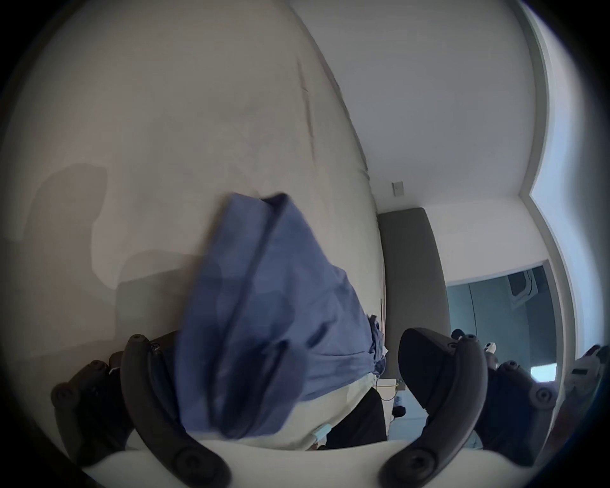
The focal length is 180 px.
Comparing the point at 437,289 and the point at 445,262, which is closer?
the point at 437,289

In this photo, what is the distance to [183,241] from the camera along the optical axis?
0.283 feet

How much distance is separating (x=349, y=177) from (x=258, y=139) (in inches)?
17.95

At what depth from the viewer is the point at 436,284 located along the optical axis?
110.8 centimetres

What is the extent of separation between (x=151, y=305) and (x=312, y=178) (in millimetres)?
252

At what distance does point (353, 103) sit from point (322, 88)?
74.7 centimetres

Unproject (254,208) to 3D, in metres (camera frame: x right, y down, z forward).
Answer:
(-0.038, -0.027, 0.130)

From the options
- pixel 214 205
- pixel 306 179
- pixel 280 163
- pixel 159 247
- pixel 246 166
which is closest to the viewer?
pixel 159 247

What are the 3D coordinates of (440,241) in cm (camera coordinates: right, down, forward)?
(120.4, -2.5, 131.7)

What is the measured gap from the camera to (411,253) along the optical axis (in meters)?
1.340

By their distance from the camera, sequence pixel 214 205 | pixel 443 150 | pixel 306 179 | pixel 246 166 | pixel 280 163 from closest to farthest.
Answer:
1. pixel 214 205
2. pixel 246 166
3. pixel 280 163
4. pixel 306 179
5. pixel 443 150

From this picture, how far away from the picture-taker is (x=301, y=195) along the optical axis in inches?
8.79

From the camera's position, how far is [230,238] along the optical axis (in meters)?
0.110

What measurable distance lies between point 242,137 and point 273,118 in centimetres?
7.1

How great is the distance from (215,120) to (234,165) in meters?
0.040

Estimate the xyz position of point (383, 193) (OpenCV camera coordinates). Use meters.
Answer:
(0.741, -0.482, 1.568)

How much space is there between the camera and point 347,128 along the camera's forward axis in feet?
2.558

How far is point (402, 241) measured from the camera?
144.0cm

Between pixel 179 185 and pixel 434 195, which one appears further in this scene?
pixel 434 195

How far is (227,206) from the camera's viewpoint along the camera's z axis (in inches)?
4.54

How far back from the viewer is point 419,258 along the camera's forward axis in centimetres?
128.4

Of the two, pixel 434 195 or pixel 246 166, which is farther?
pixel 434 195

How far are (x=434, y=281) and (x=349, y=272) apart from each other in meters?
1.154
